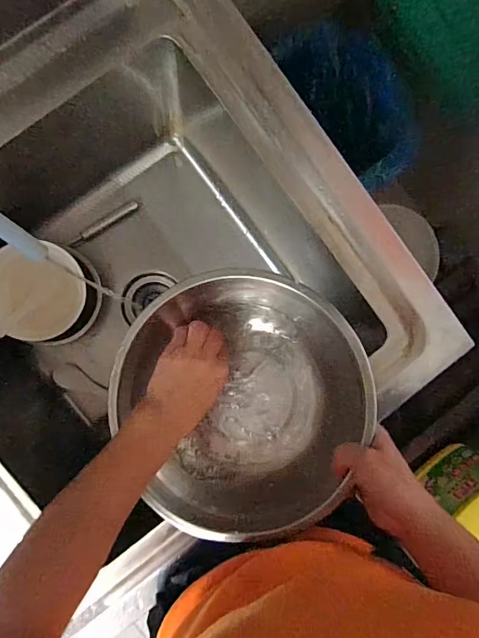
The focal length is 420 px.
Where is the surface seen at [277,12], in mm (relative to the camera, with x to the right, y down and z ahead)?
(81, -659, 903)

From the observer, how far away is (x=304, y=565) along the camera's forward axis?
391mm

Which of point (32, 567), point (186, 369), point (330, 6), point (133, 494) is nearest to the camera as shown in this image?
point (32, 567)

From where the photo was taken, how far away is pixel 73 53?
49.3 centimetres

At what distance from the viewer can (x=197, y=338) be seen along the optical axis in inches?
17.79

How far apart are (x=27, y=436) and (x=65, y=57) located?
22.00 inches

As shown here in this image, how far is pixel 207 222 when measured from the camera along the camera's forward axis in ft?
2.530

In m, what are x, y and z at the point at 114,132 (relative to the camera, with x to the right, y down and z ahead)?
(-0.214, -0.321, 0.721)

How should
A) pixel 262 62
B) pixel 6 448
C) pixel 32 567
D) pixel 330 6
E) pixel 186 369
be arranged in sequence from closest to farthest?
pixel 32 567, pixel 186 369, pixel 262 62, pixel 6 448, pixel 330 6

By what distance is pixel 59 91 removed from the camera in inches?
20.17

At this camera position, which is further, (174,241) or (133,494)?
(174,241)

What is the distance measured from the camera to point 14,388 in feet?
2.228

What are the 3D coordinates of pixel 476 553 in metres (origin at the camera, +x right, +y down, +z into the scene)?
(0.193, 0.191, 0.343)

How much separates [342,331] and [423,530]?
18.4cm

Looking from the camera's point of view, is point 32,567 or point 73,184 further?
point 73,184

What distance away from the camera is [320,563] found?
1.277 feet

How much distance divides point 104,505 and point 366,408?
25.4 cm

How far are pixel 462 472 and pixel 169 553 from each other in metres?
0.642

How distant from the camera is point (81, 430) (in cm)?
74.7

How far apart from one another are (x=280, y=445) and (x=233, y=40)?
481 mm

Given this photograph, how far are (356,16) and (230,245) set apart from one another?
0.537m

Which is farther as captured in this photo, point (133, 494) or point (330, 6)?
point (330, 6)

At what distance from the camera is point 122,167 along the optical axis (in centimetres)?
75.3
